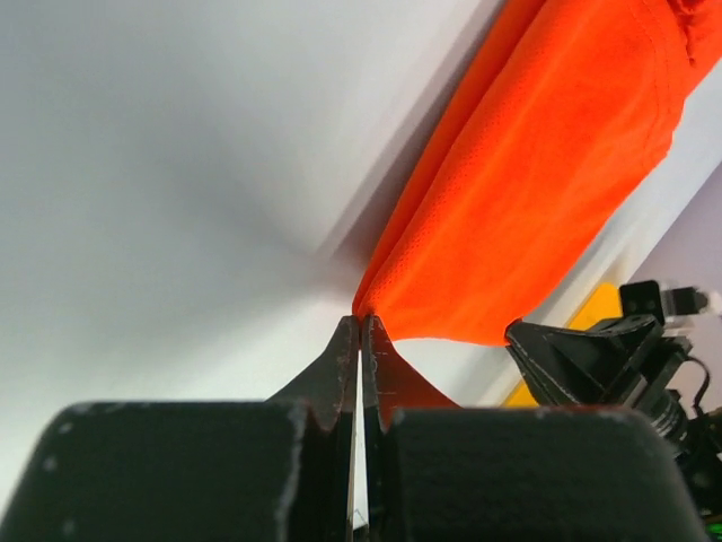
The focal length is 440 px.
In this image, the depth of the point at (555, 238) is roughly 27 cm.
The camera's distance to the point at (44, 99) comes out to 8 cm.
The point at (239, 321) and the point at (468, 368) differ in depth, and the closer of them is the point at (239, 321).
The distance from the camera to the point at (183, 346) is 13 cm.
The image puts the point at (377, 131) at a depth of 13 cm.
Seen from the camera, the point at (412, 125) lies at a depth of 14 cm.
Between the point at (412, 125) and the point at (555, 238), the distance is 17 cm.
